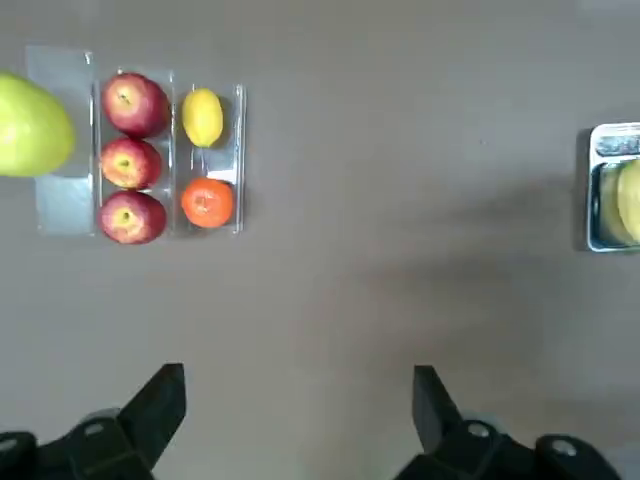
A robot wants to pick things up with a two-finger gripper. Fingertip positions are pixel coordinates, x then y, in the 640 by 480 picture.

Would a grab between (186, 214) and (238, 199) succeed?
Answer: No

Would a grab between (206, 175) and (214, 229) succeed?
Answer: Yes

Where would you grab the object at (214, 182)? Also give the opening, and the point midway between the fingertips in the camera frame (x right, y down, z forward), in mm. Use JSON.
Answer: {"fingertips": [[206, 173], [214, 231]], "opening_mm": 90, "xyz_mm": [-172, -66, 599]}

